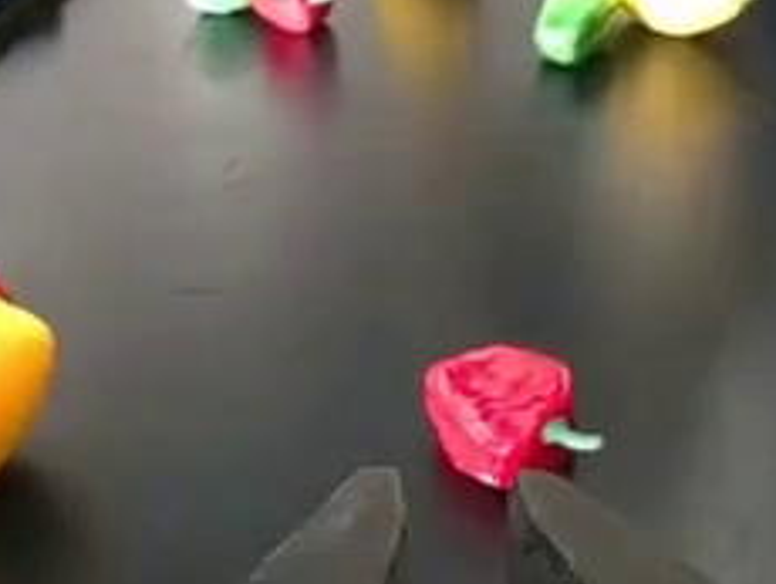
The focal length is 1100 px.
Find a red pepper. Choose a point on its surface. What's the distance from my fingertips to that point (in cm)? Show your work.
Where the fingertips would meet: pixel (466, 528), depth ≈ 11.0 cm
Red pepper: pixel (504, 410), depth ≈ 24.4 cm
Forward = object depth - fingertip depth = 24.4 - 11.0 = 13.4 cm
Right of the fingertips ≈ 2.1 cm
Down from the fingertips ≈ -0.3 cm
Distance = sqrt(forward^2 + right^2 + down^2) = sqrt(13.4^2 + 2.1^2 + (-0.3)^2) = 13.6 cm
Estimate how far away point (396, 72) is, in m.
0.433
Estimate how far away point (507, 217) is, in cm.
34.2
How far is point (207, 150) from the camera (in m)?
0.398
